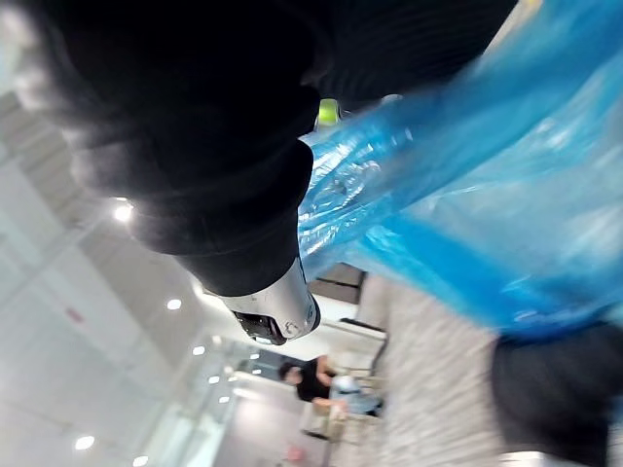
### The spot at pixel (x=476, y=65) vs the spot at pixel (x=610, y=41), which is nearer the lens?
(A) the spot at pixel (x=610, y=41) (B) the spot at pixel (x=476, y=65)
(B)

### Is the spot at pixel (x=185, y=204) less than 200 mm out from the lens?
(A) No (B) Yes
(B)

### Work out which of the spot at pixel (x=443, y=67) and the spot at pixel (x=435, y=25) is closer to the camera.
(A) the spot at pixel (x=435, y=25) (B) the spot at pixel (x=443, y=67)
(A)

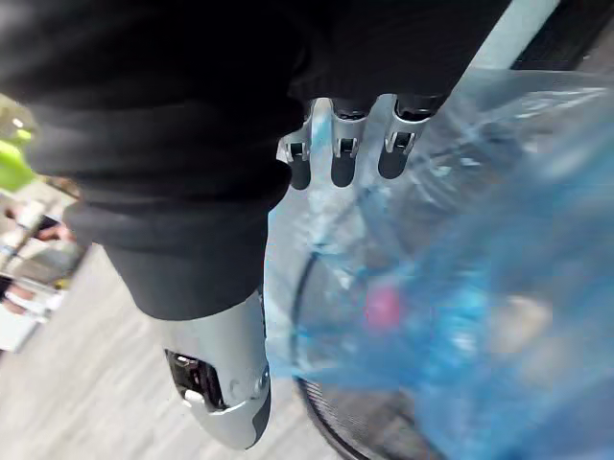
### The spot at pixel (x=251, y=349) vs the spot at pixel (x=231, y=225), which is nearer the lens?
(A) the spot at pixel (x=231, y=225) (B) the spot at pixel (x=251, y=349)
(A)

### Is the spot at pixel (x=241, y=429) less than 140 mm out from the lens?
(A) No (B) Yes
(B)

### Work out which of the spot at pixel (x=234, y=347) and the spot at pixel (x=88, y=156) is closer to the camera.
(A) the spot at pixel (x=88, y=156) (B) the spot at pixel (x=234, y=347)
(A)

